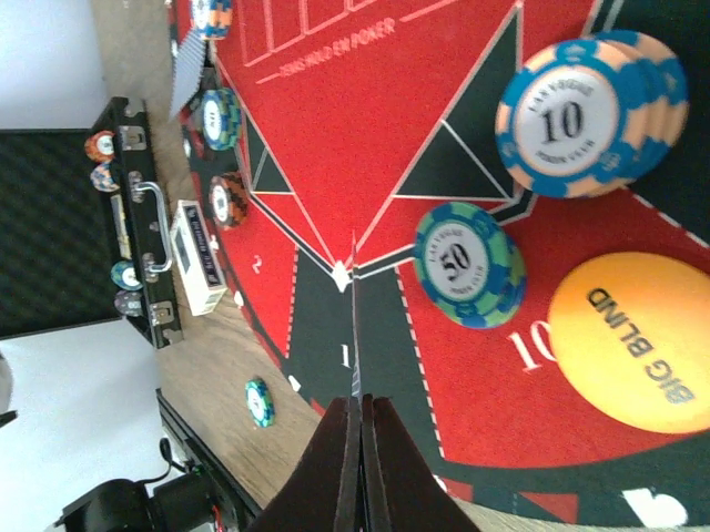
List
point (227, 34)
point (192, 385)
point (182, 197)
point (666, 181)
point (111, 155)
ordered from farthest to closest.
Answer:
point (111, 155) → point (192, 385) → point (182, 197) → point (227, 34) → point (666, 181)

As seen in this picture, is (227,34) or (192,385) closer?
(227,34)

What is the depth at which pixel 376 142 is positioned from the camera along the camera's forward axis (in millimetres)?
189

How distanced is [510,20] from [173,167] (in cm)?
39.6

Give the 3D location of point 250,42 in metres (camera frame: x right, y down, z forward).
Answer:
(-0.063, -0.138, 0.266)

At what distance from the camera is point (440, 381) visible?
7.22 inches

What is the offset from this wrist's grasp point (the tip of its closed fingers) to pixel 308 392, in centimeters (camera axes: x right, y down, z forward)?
(-3.1, 5.0, 19.1)

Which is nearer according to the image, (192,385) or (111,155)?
(192,385)

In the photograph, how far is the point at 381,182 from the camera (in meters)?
0.192

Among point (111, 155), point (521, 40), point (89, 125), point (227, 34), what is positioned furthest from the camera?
point (89, 125)

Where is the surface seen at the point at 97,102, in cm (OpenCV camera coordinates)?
(-42.4, -27.1, 71.0)

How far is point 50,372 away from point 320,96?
28.22 inches

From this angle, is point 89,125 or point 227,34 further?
point 89,125

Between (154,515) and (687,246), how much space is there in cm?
56.5

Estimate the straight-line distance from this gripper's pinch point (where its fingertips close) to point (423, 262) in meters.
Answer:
0.079

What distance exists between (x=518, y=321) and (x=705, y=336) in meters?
0.053

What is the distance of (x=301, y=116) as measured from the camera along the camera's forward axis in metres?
0.234

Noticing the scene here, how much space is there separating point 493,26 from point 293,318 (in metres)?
0.202

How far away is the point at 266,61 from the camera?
25.4 cm

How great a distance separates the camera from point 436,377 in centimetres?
18.5

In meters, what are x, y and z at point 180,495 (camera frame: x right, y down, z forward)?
(-0.202, 0.270, 0.503)

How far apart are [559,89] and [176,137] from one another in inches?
15.49

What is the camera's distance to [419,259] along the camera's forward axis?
0.162 m

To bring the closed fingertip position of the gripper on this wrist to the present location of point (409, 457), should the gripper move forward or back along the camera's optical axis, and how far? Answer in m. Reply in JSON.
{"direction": "back", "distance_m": 0.031}

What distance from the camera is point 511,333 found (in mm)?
151

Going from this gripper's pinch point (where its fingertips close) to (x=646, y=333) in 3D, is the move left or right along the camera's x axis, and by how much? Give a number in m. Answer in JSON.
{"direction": "right", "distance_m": 0.075}

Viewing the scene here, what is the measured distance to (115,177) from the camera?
0.572 m
